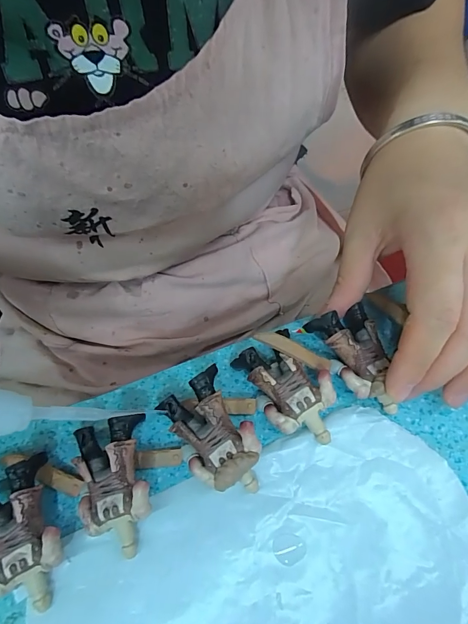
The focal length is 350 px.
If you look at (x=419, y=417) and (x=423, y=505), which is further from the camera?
(x=419, y=417)

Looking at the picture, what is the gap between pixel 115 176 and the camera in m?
0.187

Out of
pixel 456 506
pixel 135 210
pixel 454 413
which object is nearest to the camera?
pixel 456 506

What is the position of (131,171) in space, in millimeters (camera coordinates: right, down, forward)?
(-54, -72, 185)

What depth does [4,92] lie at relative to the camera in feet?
0.482

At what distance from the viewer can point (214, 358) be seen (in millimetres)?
205

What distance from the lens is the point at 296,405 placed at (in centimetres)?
17.4

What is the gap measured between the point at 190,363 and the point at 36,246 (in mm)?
136

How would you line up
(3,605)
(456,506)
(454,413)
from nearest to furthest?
(3,605)
(456,506)
(454,413)

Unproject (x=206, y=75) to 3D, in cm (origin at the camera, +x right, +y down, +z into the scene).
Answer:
(-1.4, -10.8, 16.9)

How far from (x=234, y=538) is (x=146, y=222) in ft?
0.596

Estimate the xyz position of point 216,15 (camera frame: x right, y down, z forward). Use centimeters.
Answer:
(-0.9, -13.2, 16.7)

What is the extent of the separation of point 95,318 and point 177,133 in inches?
6.95

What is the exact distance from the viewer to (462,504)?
166 mm

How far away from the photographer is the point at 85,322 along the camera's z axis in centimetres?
29.9

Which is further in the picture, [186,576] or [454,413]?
[454,413]

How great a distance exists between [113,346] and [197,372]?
0.138 meters

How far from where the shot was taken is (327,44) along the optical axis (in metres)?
0.197

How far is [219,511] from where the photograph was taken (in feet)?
0.528

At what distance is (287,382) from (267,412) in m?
0.018

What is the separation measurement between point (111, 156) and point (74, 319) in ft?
0.550

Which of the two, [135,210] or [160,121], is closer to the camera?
[160,121]

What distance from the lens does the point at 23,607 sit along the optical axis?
0.453 ft
